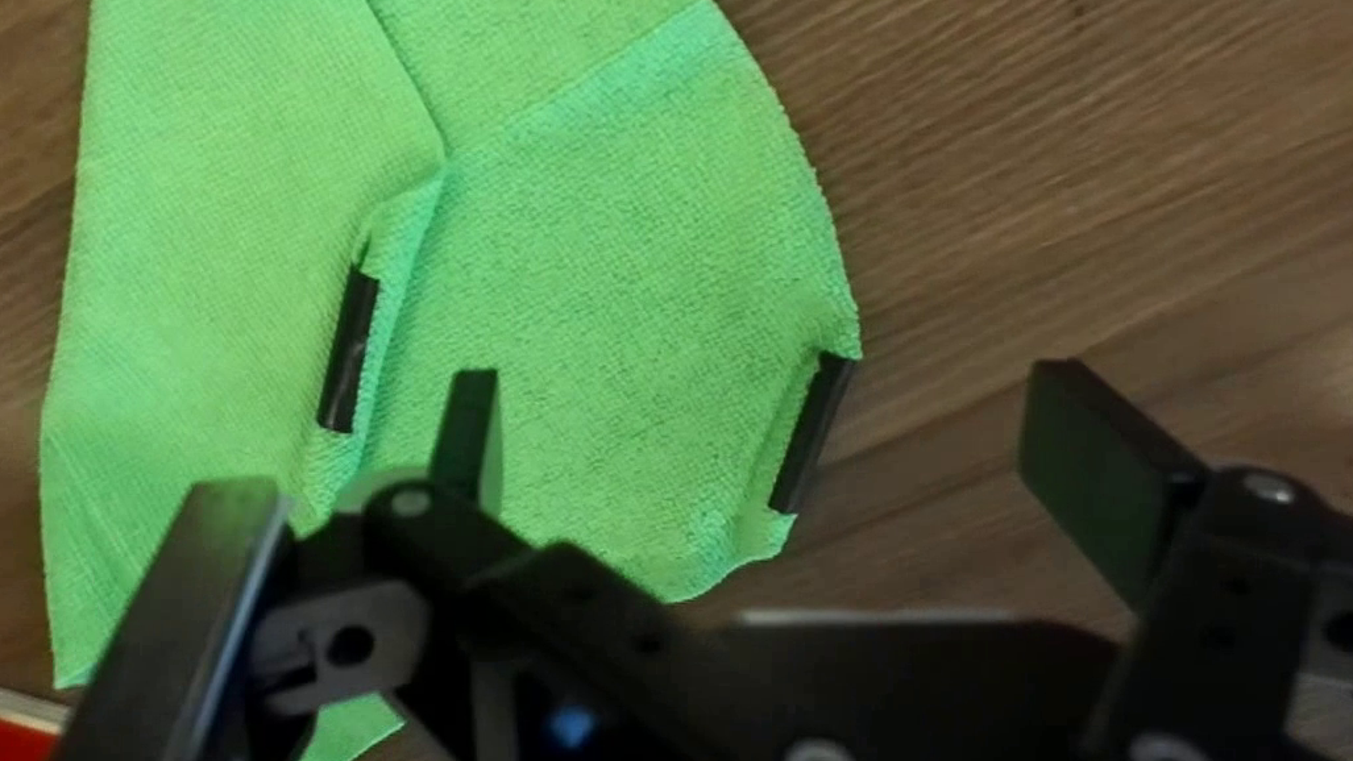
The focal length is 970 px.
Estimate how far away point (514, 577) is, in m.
0.096
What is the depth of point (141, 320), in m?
0.281
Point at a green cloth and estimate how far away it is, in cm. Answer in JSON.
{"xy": [430, 91], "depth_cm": 26.2}
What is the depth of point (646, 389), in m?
0.289
